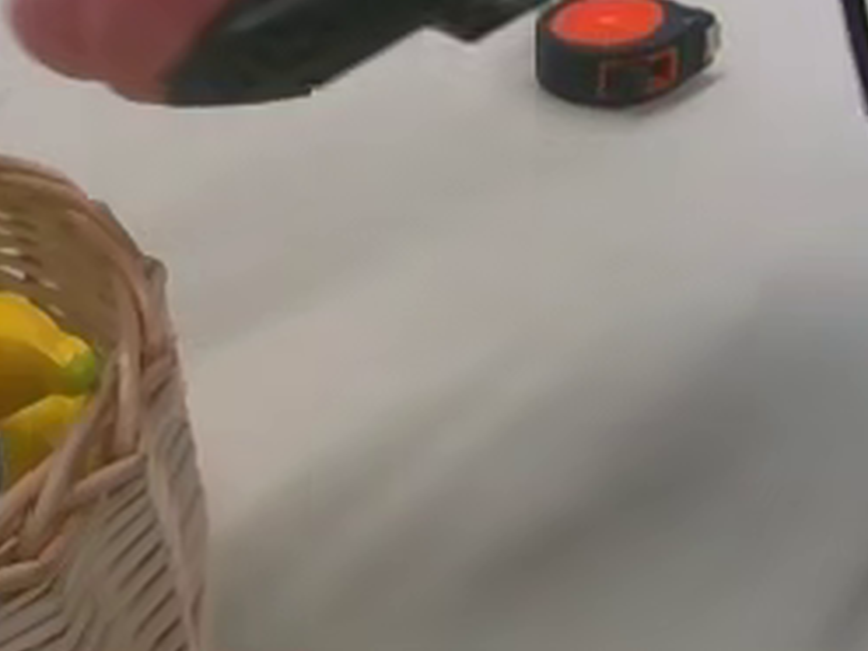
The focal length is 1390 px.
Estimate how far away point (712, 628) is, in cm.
34.0
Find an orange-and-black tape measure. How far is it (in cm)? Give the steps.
Pixel: (617, 47)
Edge pixels: (537, 49), (719, 49)
Size in pixels = 719 − 537 = 182 px
Actual size ≈ 7.4 cm
Distance from the camera = focal length × actual size / size in pixels = 1390 × 7.4 / 182 = 56.5 cm
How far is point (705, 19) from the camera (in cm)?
54.8
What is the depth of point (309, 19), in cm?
27.2
